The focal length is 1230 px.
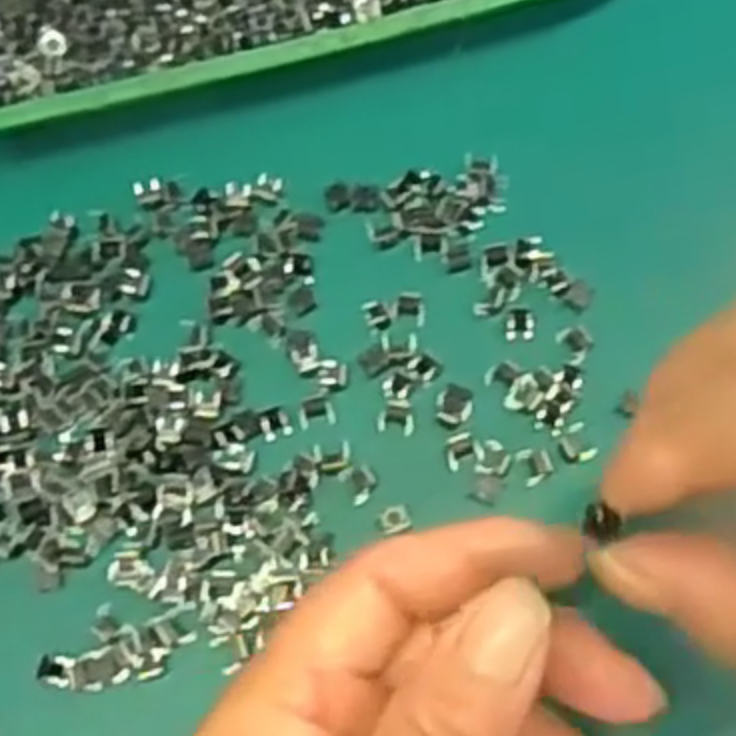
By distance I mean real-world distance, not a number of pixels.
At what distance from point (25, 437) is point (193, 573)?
54 mm

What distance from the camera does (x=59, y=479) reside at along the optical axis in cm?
29.9

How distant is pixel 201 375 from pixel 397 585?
0.309 feet

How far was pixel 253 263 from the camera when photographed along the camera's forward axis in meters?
0.317

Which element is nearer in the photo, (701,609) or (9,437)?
(701,609)

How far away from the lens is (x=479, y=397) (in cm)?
30.4

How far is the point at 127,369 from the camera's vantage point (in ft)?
1.016

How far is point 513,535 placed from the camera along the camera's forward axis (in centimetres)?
24.1

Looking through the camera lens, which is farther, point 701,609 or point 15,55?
point 15,55

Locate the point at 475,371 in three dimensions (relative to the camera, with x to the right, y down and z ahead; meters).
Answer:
(0.027, 0.001, 0.306)

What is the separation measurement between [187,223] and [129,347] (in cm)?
3.6

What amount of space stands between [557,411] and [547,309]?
0.096 ft

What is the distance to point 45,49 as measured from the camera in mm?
327

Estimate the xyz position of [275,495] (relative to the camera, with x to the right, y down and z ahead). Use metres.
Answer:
(-0.022, 0.030, 0.297)

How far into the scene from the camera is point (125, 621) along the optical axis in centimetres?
28.9

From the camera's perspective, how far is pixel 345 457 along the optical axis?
0.301 m

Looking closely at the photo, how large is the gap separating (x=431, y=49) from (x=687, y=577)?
0.167 metres

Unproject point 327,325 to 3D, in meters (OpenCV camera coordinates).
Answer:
(-0.010, -0.011, 0.312)

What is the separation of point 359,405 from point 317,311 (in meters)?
0.028

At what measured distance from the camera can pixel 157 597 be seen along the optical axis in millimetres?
289

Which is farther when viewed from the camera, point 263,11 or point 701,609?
point 263,11
